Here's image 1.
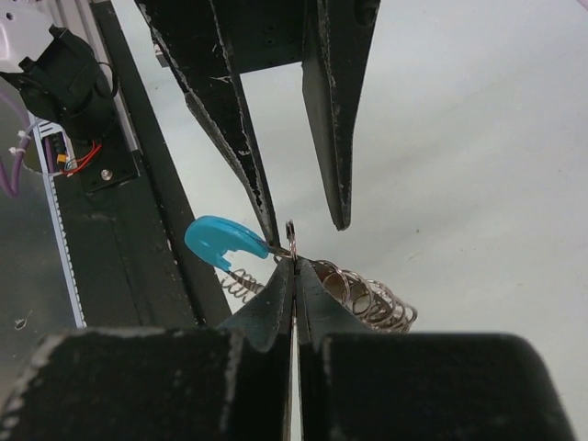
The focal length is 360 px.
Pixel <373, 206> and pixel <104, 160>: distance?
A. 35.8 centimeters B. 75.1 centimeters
A

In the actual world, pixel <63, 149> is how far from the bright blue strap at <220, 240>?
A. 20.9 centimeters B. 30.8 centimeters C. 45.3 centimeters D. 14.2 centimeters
C

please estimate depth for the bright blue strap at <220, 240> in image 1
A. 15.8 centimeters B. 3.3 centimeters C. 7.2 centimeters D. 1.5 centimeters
A

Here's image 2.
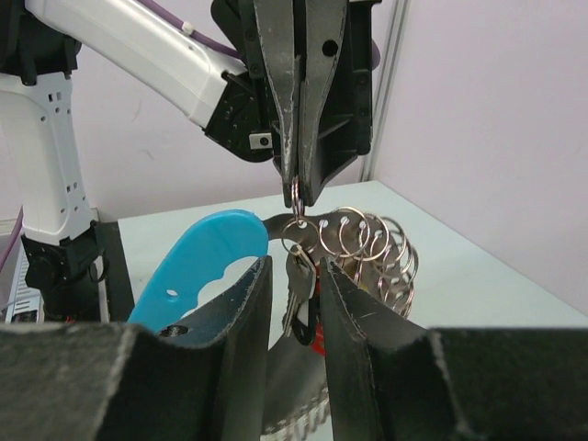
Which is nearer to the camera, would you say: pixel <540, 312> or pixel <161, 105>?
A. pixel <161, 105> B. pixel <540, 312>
B

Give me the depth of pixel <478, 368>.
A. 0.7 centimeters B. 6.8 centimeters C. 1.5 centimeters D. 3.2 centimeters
D

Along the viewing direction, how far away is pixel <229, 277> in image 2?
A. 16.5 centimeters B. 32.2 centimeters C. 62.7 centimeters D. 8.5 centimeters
C

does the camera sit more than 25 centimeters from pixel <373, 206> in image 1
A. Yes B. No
A

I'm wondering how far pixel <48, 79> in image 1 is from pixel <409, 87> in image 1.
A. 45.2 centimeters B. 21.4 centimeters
A

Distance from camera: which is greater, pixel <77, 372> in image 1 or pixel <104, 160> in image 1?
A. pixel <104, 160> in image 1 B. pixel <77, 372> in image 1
A

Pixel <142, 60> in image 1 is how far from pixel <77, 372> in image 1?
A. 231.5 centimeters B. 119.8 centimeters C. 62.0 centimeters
C

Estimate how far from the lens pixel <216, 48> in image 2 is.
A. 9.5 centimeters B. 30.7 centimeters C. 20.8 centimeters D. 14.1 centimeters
B

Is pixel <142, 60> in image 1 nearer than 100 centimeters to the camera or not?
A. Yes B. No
A

